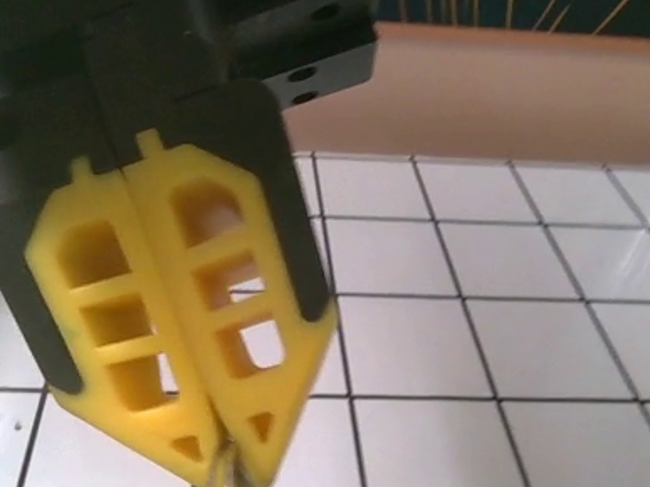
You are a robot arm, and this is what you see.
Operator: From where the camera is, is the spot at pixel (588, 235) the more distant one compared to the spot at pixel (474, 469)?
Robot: yep
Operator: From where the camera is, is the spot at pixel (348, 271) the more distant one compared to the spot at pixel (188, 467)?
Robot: yep
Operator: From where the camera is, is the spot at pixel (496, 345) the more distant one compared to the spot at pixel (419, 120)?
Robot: nope
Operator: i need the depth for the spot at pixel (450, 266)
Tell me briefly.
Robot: 0.561 meters or so.
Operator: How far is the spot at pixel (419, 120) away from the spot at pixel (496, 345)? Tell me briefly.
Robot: It's about 0.305 meters.
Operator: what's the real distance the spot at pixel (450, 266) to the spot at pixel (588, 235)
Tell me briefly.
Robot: It comes to 0.145 meters.
